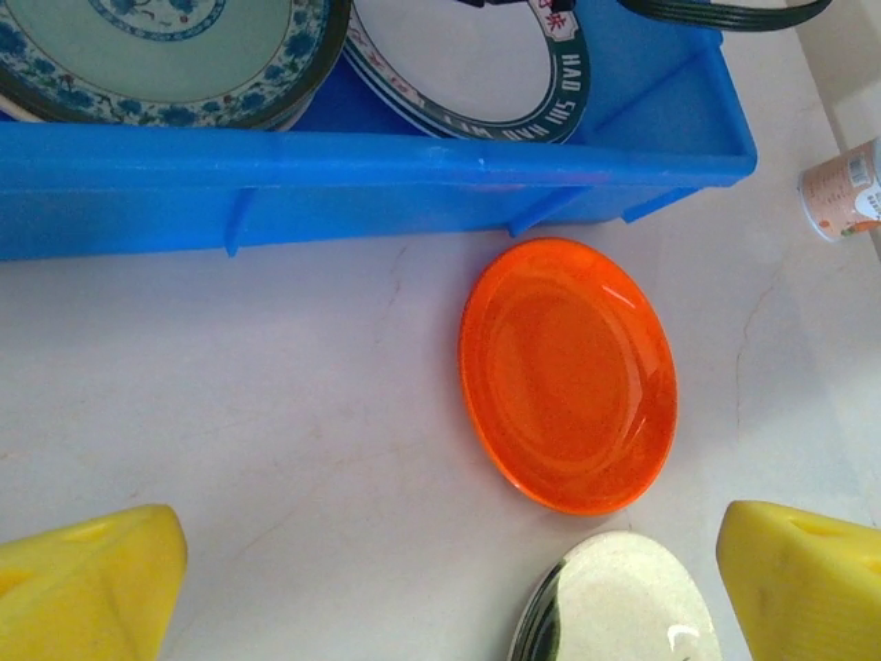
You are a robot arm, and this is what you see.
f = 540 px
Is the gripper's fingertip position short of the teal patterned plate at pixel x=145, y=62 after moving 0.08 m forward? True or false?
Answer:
true
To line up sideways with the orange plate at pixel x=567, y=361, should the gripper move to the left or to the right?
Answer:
right
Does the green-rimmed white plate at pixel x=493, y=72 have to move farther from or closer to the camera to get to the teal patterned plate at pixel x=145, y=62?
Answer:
closer
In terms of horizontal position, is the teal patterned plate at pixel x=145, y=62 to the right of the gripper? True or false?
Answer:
false
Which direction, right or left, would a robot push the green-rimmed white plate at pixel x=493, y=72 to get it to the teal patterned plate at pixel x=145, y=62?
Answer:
left
